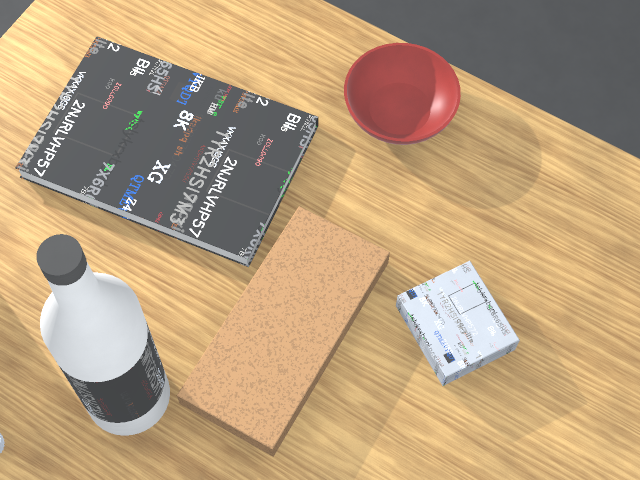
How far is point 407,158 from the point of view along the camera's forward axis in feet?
3.64

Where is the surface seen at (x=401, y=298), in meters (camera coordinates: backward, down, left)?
(-1.015, 0.054, -0.075)

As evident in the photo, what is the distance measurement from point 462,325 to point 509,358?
57 mm

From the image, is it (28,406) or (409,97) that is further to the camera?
(409,97)

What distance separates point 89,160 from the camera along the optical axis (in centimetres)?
108.4

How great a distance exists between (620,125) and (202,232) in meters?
1.14

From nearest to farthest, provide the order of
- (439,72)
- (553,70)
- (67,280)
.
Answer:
(67,280) → (439,72) → (553,70)

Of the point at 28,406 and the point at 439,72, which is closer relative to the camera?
the point at 28,406

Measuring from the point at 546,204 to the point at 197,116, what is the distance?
35.6cm

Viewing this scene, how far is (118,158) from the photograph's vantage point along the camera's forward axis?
3.559ft

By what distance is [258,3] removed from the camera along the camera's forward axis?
3.908 ft

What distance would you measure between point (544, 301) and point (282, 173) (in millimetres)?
279

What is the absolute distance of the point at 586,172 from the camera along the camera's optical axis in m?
1.10

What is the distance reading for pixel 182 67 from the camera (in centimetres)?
113.3

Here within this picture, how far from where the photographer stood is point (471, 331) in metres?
1.00

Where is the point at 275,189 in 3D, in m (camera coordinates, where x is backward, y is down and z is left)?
(-1.071, -0.049, 0.043)

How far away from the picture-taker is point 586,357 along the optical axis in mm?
1020
